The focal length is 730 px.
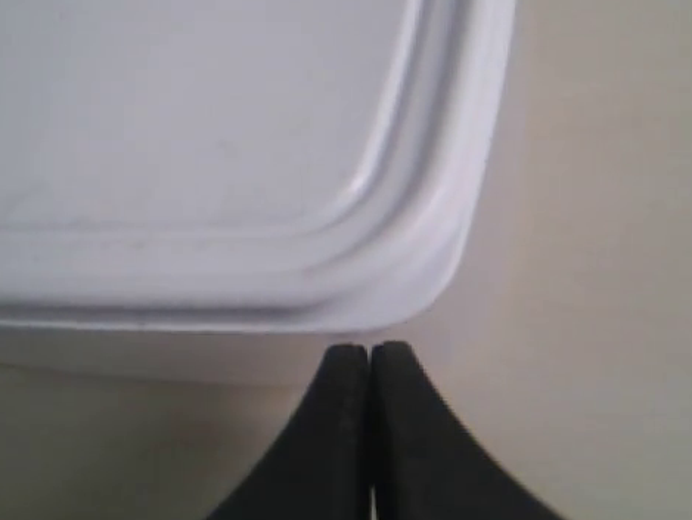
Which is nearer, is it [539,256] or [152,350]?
[539,256]

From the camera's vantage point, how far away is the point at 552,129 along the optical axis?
0.173 metres

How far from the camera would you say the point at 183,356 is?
0.179 m

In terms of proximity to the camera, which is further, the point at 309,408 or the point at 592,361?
the point at 592,361

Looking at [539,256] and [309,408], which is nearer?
[309,408]

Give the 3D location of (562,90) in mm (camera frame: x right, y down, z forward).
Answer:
(54, -42, 177)

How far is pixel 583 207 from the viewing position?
0.531 feet

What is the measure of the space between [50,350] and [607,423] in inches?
5.31

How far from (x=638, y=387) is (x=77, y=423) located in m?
0.128

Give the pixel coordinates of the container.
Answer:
(154,61)

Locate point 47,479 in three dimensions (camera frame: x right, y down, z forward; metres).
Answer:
(-0.070, 0.051, 0.179)

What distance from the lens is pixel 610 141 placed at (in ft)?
0.547

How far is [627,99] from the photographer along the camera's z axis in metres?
0.170

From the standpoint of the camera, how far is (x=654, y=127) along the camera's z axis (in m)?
0.164

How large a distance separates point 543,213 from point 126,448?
11.0 centimetres

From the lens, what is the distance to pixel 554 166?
0.169m

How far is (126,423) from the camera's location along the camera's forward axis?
0.178 metres
